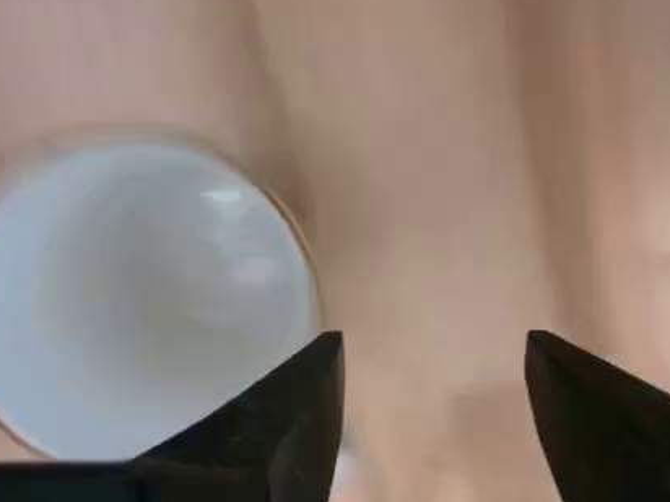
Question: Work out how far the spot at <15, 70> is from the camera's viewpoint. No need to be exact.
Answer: About 25 centimeters from the camera.

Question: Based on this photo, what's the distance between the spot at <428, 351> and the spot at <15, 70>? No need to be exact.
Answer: That's roughly 23 centimeters.

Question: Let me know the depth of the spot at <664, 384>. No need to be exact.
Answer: Its depth is about 27 centimeters.

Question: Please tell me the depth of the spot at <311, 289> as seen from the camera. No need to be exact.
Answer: Close to 26 centimeters.

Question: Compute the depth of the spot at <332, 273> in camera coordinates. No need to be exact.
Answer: 26 centimeters or so.

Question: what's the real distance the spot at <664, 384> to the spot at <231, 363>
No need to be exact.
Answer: 23 centimeters

